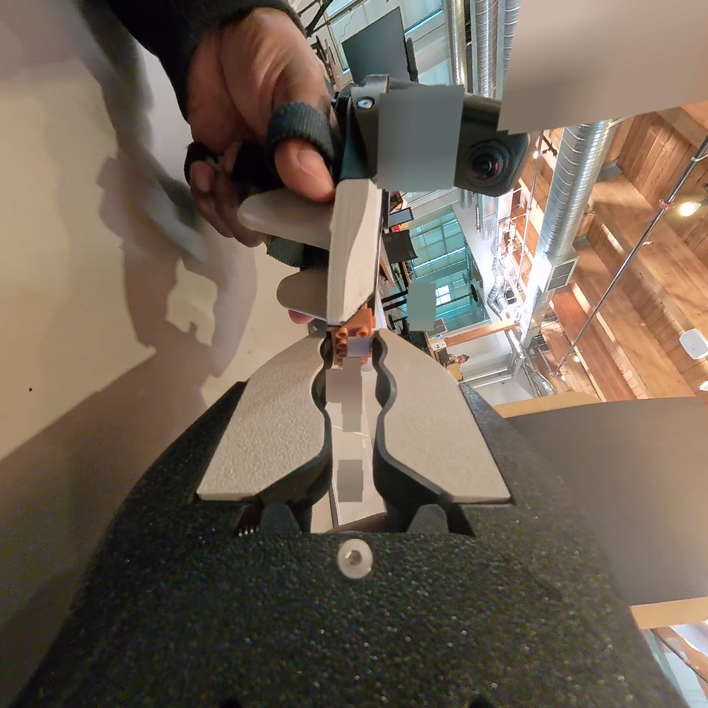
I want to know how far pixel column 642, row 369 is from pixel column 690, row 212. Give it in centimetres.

Around 194.5 centimetres

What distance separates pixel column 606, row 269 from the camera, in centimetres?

Around 414.0 centimetres

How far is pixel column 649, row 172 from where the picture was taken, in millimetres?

Around 3090 millimetres

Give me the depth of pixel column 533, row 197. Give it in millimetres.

Around 4517 millimetres

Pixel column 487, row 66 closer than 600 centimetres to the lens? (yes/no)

Yes

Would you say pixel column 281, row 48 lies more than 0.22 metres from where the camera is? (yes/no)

No

